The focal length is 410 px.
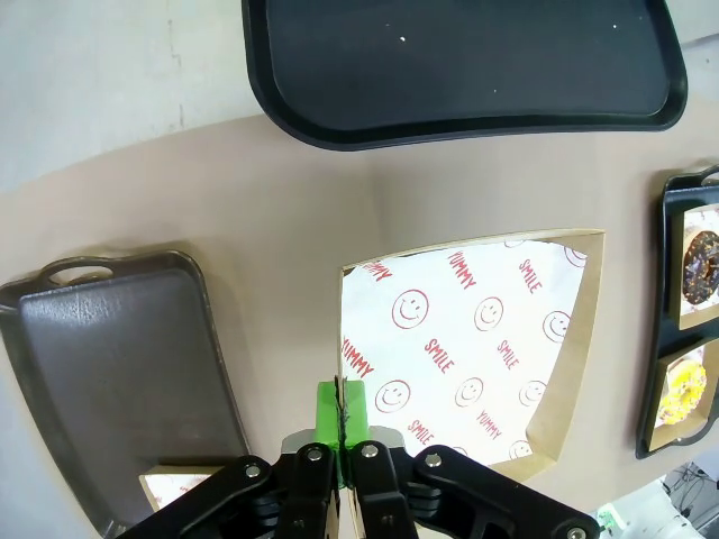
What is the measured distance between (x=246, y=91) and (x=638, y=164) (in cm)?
42.0

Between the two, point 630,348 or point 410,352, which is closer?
point 410,352

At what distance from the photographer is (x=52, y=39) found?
30.3 cm

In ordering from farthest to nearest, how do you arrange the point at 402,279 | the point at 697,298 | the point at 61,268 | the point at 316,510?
1. the point at 697,298
2. the point at 61,268
3. the point at 402,279
4. the point at 316,510

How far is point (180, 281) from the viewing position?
0.362m

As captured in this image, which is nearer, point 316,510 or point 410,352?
point 316,510

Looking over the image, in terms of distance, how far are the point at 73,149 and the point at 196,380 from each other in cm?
27.0

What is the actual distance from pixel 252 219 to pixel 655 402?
53.4cm

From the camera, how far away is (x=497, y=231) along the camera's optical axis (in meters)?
0.378

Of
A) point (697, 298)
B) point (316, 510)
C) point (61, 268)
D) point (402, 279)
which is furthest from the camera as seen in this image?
point (697, 298)

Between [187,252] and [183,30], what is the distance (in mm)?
218

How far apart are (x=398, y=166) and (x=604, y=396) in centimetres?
38.4

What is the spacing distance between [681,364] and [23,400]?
0.848 metres

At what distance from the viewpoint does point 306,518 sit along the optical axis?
80 mm

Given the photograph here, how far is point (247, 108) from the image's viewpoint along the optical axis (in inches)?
13.40

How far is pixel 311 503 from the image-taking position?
0.085 meters

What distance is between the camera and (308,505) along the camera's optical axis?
8.5cm

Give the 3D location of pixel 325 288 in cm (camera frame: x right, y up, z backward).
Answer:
(-2.5, -1.0, -37.8)

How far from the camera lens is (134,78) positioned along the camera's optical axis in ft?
1.065

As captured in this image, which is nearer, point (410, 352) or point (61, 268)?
point (410, 352)

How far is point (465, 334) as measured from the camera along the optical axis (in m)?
0.172

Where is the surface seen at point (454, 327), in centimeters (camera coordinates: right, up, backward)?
(4.4, -2.1, -17.0)

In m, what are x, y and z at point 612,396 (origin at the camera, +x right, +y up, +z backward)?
(0.336, -0.154, -0.435)
